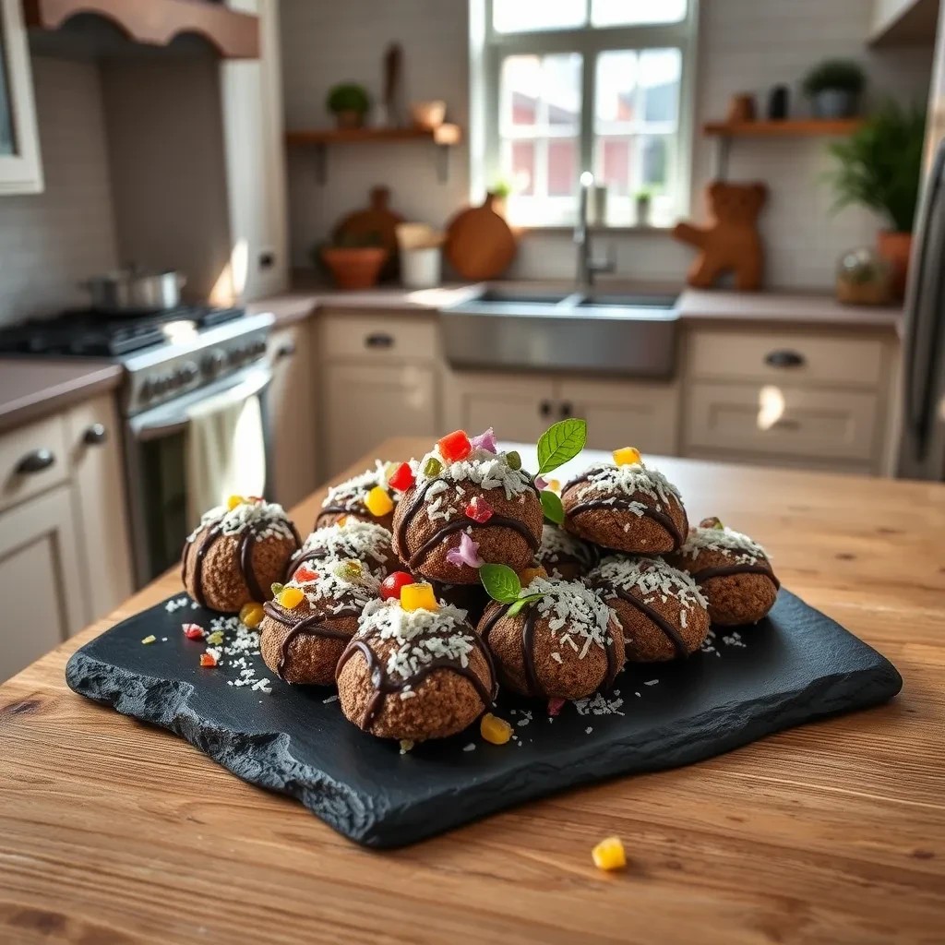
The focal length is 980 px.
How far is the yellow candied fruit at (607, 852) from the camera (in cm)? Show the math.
Opposite edges: (591, 854), (626, 854)
True size ≈ 2.6 cm
Size in the image = 626 - 591 = 35 px
Distance = focal length · true size / size in the image = 980 · 2.6 / 35 = 72.8 cm
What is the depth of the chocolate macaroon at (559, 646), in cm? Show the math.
Opposite edges: (477, 631), (622, 631)
True size ≈ 13.4 cm
Size in the image = 622 - 477 = 145 px
Distance = focal length · true size / size in the image = 980 · 13.4 / 145 = 90.6 cm
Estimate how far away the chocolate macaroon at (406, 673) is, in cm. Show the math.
Opposite edges: (335, 678), (496, 678)
True size ≈ 13.9 cm
Size in the image = 496 - 335 = 161 px
Distance = focal length · true size / size in the image = 980 · 13.9 / 161 = 84.6 cm
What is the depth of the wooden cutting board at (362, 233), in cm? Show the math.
Opposite edges: (334, 226), (398, 275)
True size ≈ 32.5 cm
Size in the image = √((398 - 334)² + (275 - 226)²) = 81 px
Distance = focal length · true size / size in the image = 980 · 32.5 / 81 = 393.2 cm
